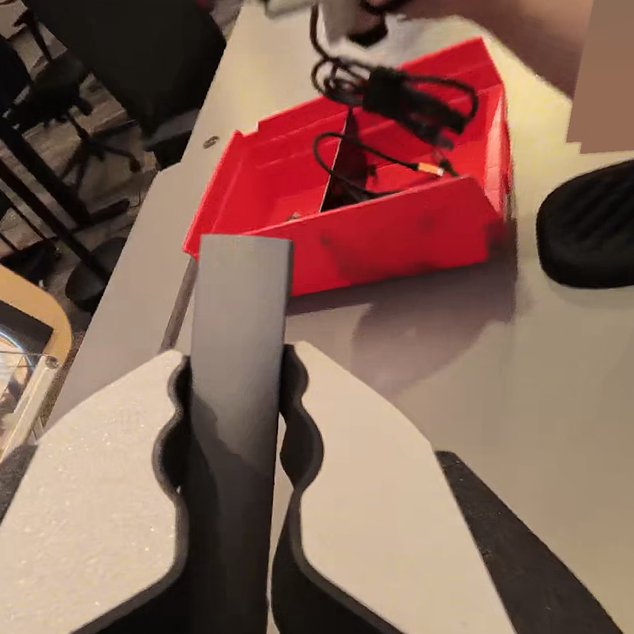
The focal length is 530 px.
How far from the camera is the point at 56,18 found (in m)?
1.338

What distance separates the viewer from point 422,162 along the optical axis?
2.120 feet

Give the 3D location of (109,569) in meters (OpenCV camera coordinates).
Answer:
(-0.028, 0.034, 0.064)

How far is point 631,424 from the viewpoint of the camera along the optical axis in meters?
0.373

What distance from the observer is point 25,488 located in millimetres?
75

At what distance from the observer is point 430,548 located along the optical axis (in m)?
0.075

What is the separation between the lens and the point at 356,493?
83mm

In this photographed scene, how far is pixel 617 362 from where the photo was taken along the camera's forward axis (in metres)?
0.408

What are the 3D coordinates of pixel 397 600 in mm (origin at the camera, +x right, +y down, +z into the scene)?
(10, 37, 66)

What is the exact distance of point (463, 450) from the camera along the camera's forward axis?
401mm

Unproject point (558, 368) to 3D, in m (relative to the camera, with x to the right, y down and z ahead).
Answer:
(0.173, 0.044, 0.420)

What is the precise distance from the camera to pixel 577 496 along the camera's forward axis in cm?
35.3
